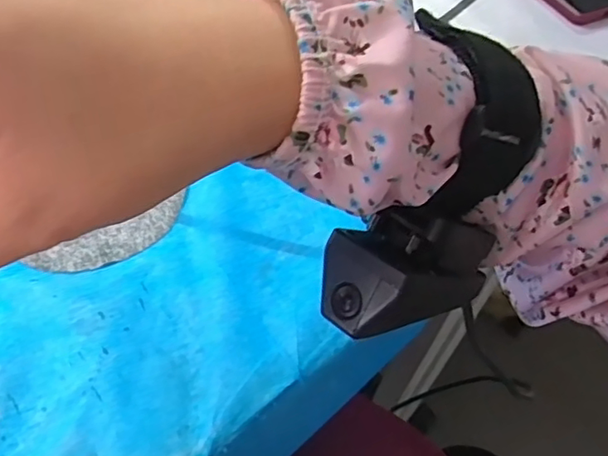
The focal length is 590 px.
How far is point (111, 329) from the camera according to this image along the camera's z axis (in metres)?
0.35

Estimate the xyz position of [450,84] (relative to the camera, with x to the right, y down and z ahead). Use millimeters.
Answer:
(43, -42, 173)

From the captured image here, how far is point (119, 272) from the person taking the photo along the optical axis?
37.9 cm

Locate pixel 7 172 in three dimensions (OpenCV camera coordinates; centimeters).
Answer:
(-6.2, -1.2, 12.3)

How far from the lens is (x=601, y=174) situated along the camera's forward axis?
0.642 ft

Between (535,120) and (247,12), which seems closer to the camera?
(247,12)

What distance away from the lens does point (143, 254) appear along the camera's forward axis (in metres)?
0.39

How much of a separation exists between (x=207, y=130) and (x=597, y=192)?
133 mm

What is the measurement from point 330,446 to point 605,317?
29.4cm

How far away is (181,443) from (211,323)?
0.07m

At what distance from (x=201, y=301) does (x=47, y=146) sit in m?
0.26

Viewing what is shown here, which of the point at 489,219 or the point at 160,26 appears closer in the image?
the point at 160,26

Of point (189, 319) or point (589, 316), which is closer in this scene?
point (589, 316)

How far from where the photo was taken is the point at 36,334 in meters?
0.35

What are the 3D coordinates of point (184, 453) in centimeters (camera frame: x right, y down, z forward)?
(-6.5, 12.2, 32.5)

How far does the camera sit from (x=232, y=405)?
339mm

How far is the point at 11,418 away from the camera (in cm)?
32.7

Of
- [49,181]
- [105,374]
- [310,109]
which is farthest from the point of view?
[105,374]

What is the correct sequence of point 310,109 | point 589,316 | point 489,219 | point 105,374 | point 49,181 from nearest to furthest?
1. point 49,181
2. point 310,109
3. point 489,219
4. point 589,316
5. point 105,374

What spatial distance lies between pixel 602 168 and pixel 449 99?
0.213 feet

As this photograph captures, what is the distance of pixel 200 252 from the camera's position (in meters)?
0.39

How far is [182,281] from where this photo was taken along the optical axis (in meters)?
0.38
